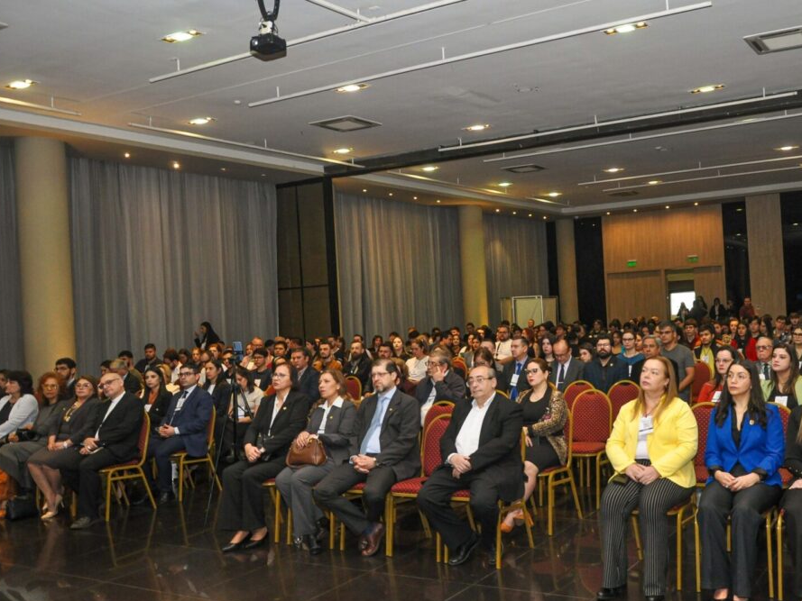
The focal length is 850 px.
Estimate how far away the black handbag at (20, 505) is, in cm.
719.1
